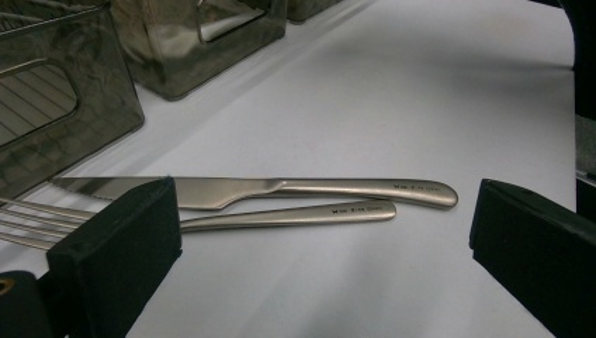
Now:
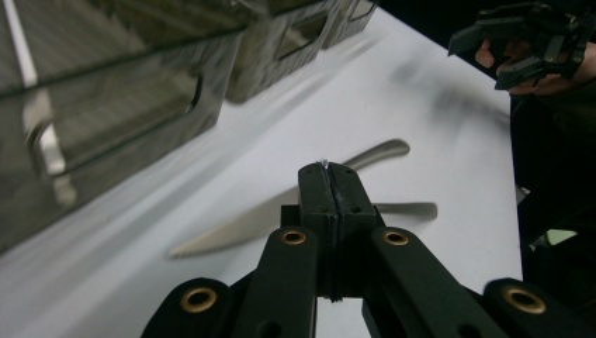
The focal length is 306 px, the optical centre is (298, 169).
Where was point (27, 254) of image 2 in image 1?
out of view
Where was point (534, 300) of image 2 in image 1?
on the gripper
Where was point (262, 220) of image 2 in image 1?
hidden
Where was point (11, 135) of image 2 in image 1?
out of view
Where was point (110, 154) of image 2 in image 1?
out of view
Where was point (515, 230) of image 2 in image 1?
[564, 191]
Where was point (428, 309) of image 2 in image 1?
on the gripper
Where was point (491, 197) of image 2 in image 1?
[525, 153]
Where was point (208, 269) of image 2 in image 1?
hidden
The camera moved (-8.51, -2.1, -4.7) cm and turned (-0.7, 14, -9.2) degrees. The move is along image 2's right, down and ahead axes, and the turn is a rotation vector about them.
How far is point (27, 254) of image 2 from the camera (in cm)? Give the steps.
In image 1: out of view, so can't triangulate
Depth ≈ 13.3 cm
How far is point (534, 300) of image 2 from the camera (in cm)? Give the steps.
In image 1: it moves with the camera, so can't triangulate
Depth ≈ 5.5 cm
